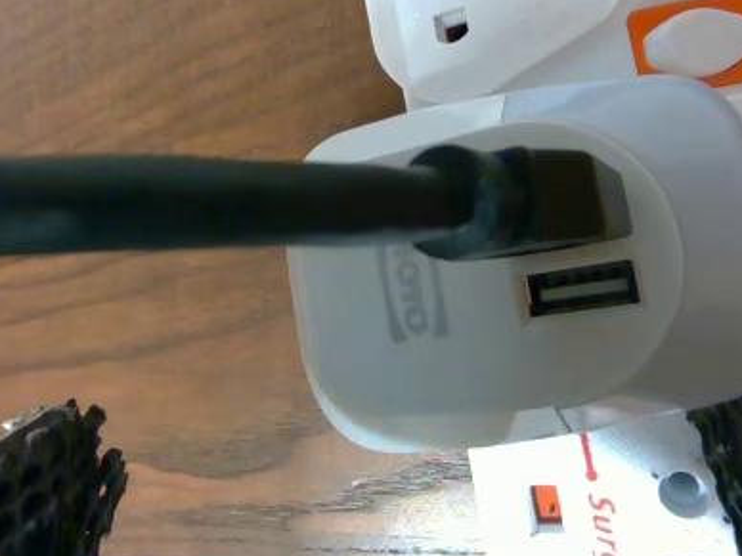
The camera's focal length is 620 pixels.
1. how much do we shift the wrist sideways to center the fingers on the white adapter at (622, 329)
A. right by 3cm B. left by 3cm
A. right by 3cm
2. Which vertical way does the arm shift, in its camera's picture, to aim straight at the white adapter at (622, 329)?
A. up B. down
A. up
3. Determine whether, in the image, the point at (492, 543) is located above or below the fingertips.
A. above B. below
B. below
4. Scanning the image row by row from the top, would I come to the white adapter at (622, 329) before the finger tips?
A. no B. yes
B. yes
